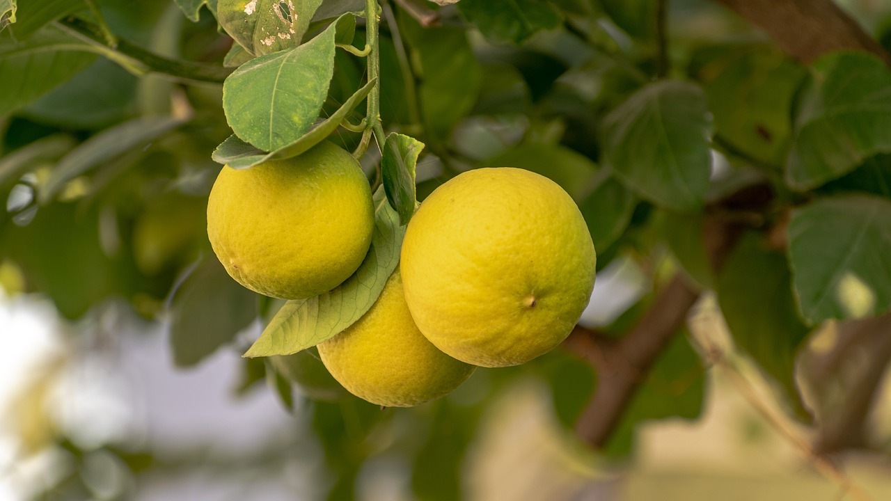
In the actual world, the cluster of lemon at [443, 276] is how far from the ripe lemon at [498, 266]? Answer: 2.0cm
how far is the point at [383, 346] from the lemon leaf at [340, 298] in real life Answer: 2.3cm
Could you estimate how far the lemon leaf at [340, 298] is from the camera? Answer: 43.3cm
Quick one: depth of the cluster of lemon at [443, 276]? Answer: 40.1cm
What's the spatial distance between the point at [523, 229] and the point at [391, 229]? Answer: 5.7cm
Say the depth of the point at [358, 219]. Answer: 41.1cm
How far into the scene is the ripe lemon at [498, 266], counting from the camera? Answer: 40.7cm
